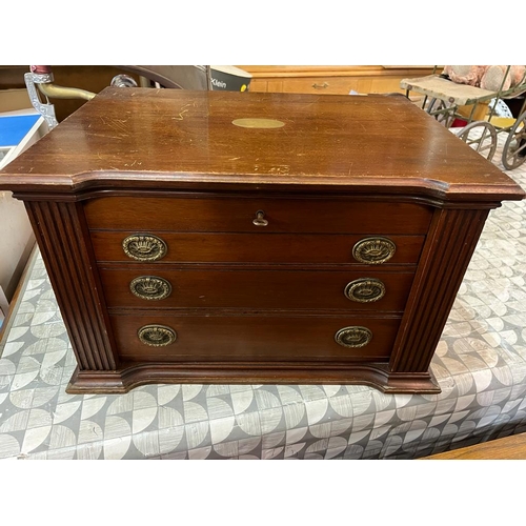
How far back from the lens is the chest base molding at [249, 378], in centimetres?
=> Approximately 76.1 cm.
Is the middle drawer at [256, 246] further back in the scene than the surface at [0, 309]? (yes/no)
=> No.
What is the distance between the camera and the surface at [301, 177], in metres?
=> Approximately 0.595 m.
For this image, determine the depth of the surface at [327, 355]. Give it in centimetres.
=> Approximately 75.5 cm.
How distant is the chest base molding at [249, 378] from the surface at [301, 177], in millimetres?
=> Approximately 308 mm.
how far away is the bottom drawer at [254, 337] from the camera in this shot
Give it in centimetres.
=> Approximately 73.2 cm.
